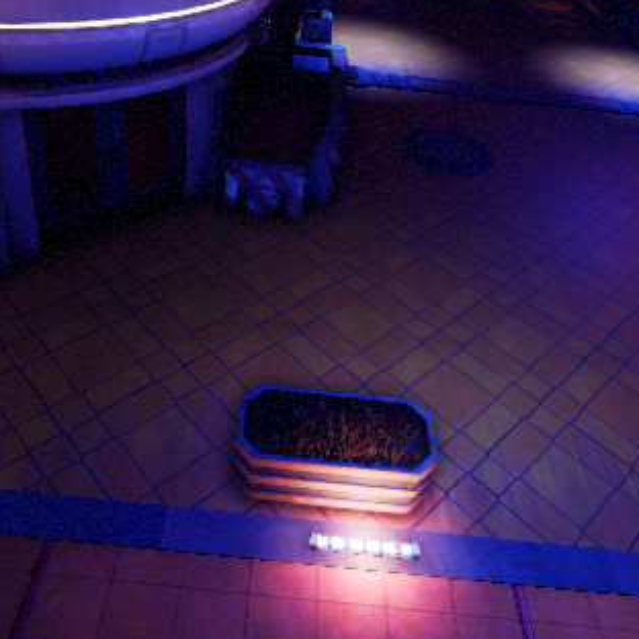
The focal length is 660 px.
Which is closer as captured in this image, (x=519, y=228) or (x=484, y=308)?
(x=484, y=308)

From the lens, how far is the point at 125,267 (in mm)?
10588

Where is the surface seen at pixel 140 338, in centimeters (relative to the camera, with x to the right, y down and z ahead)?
(-260, 21, 952)

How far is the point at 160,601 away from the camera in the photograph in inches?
279

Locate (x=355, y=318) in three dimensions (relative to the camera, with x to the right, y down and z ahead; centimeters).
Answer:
(54, -10, 1042)

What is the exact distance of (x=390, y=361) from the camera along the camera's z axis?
9.86 metres

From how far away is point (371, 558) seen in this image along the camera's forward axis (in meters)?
7.69

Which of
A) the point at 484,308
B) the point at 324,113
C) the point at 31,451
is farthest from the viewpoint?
the point at 324,113

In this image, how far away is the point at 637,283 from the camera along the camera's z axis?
39.5 ft

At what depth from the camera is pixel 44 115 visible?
9.18 meters

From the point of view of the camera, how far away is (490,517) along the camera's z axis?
27.1 feet

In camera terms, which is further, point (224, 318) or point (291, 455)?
point (224, 318)

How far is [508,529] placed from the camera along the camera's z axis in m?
8.19

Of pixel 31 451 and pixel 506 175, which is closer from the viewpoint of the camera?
pixel 31 451

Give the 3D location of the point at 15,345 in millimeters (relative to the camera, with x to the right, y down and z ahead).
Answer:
(-4246, 289, 9129)

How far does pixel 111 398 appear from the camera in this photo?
872 centimetres

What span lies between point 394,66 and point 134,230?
1081 centimetres

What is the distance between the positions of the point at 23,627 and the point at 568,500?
6166mm

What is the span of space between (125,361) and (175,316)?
43.0 inches

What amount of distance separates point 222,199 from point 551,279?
6198mm

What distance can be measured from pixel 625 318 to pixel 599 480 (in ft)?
11.6

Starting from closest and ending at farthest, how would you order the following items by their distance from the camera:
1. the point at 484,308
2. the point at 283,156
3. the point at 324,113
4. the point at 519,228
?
the point at 484,308, the point at 519,228, the point at 283,156, the point at 324,113

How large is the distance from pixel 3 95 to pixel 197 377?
448 cm
